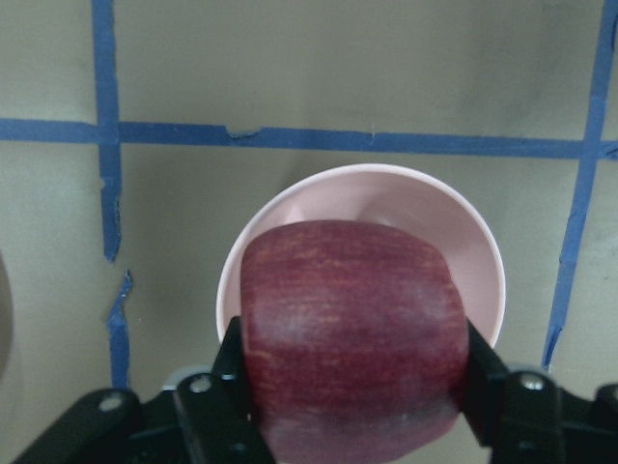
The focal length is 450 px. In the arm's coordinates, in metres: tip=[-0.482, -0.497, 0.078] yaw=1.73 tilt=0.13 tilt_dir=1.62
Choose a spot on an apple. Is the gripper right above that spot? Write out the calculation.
Apple: pixel (354, 326)
Spot straight below the gripper: (349, 340)
Offset right in the picture ≈ -0.005 m
Offset up in the picture ≈ 0.021 m
Picture right, in the arm's axes = (cos(yaw), sin(yaw)) = (cos(1.73), sin(1.73)) = (-0.159, 0.987)
Picture up, in the arm's axes = (-sin(yaw), cos(yaw)) = (-0.987, -0.159)
Move = offset right * picture right + offset up * picture up = -0.005 * (-0.159, 0.987) + 0.021 * (-0.987, -0.159) = (-0.020, -0.008) m
Goal = tip + move = (-0.482, -0.497) + (-0.020, -0.008) = (-0.502, -0.505) m
Length of the move = sqrt((-0.020)^2 + (-0.008)^2) = 0.022 m
Lined up (within 0.02 m)? 0.022 >= 0.02, so no
